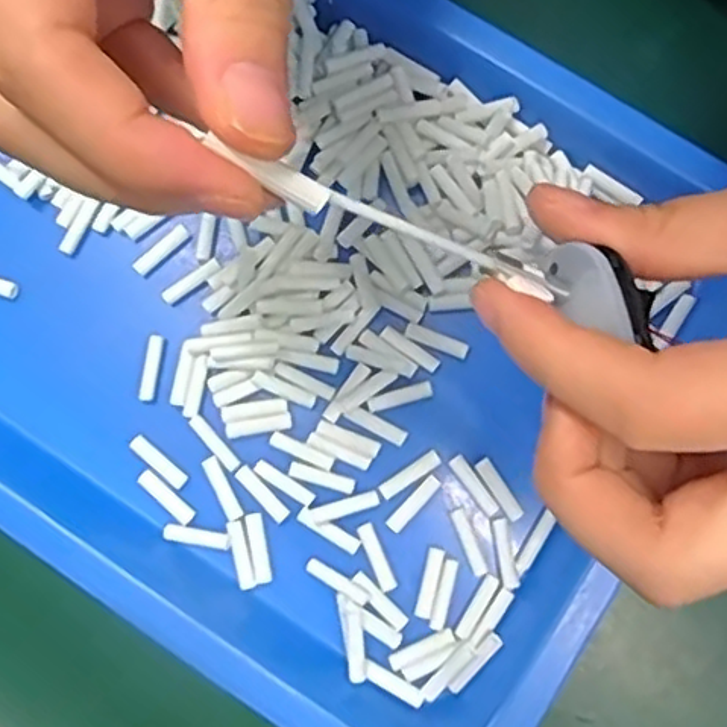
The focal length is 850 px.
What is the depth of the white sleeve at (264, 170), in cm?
14.3
